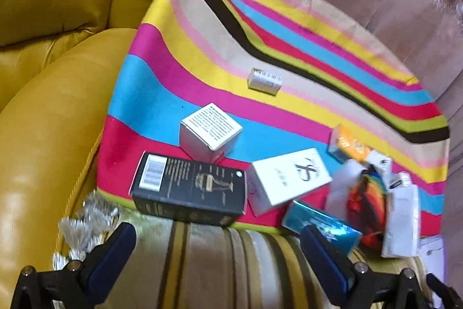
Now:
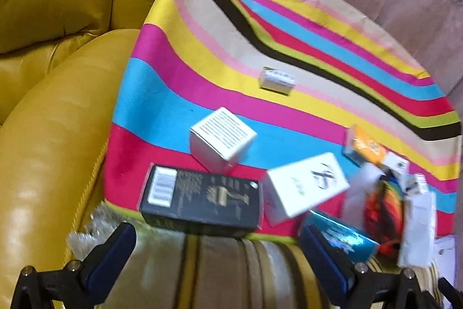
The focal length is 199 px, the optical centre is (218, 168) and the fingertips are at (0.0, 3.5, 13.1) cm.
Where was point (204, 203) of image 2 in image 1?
[192, 188]
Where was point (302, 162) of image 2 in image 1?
[286, 156]
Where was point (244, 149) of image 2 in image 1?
[230, 142]
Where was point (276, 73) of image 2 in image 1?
[264, 74]
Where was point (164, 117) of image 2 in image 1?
[156, 112]
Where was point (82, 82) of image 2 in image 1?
[79, 77]
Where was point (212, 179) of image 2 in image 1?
[199, 167]
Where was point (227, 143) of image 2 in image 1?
[214, 135]
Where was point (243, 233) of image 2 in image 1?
[228, 219]
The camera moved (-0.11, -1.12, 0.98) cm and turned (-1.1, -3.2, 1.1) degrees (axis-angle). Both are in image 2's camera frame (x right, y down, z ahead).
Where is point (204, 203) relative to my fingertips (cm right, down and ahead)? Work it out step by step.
In image 1: (192, 188)
Lens distortion: small
With the camera's turn undone = (192, 188) rotated by (1.1, 3.2, -1.1) degrees = (204, 184)
Shift in y = 184 - 203 = -19 px
Pixels from centre = 184 - 168 = 16 px
Depth = (focal length * move down - pixels from centre * move ahead) / shift = (199 * (-1.12) - 16 * 0.98) / (-19) = (-222.88 - 15.68) / (-19) = -238.56 / (-19) = 12.6 cm
Right of the camera = (x - centre x) * depth / focal length = (204 - 218) * 12.6 / 199 = -0.9 cm
Down from the camera = (y - centre y) * depth / focal length = (203 - 168) * 12.6 / 199 = 2.2 cm
Offset = (right, down, depth) - fingertips = (-0.9, 2.2, 12.6) - (0.0, 3.5, 13.1) = (-0.9, -1.3, -0.5) cm
Between the fingers? maybe
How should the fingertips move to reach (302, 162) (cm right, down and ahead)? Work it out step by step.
In image 1: (286, 156)
Lens distortion: small
With the camera's turn undone = (286, 156) rotated by (1.1, 3.2, -1.1) degrees = (298, 150)
Shift in y = 150 - 162 = -12 px
Pixels from centre = 150 - 168 = -18 px
Depth = (focal length * move down - pixels from centre * move ahead) / shift = (199 * (-1.12) - (-18) * 0.98) / (-12) = (-222.88 - (-17.64)) / (-12) = -205.24 / (-12) = 17.1 cm
Right of the camera ≈ 7.7 cm
Down from the camera ≈ -0.5 cm
Offset = (right, down, depth) - fingertips = (7.7, -0.5, 17.1) - (0.0, 3.5, 13.1) = (7.7, -4.0, 4.0) cm
Between the fingers? no
